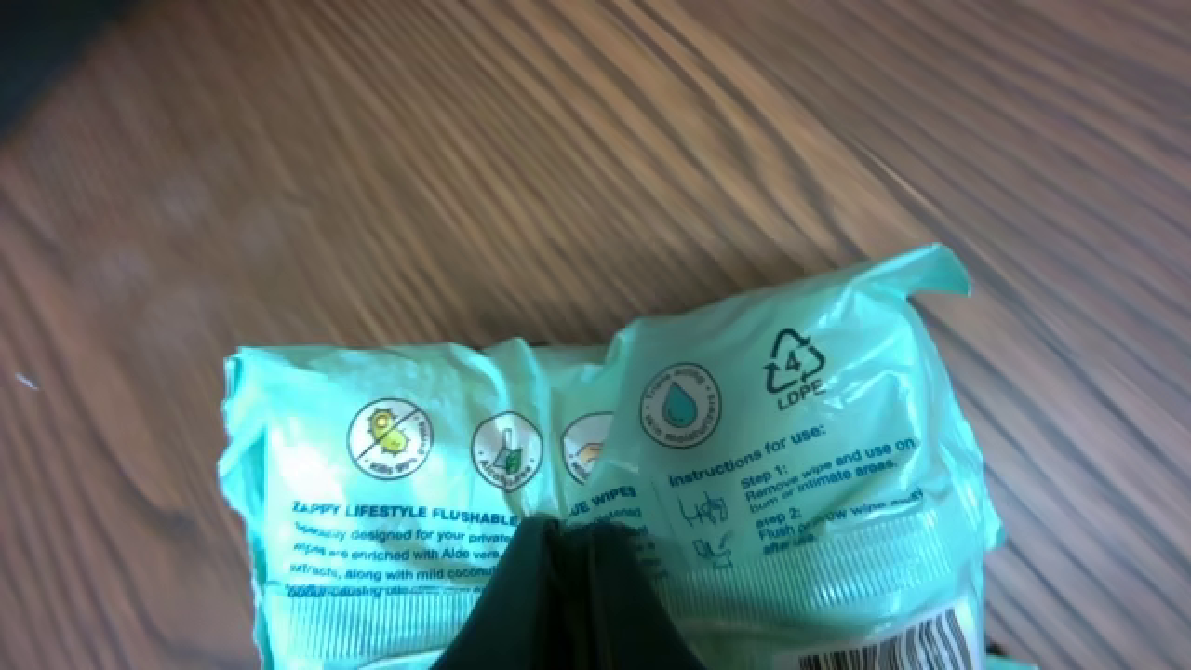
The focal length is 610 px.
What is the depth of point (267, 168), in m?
0.147
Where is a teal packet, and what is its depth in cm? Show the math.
Position in the image: (754, 434)
Endpoints: (250, 552), (979, 453)
Size in pixels = √((979 - 250)² + (552 - 453)²) = 736 px
True size ≈ 11.2 cm
Depth = focal length · true size / size in pixels = 610 · 11.2 / 736 = 9.3 cm
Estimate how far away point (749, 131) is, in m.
0.119
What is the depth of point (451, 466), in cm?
9.0
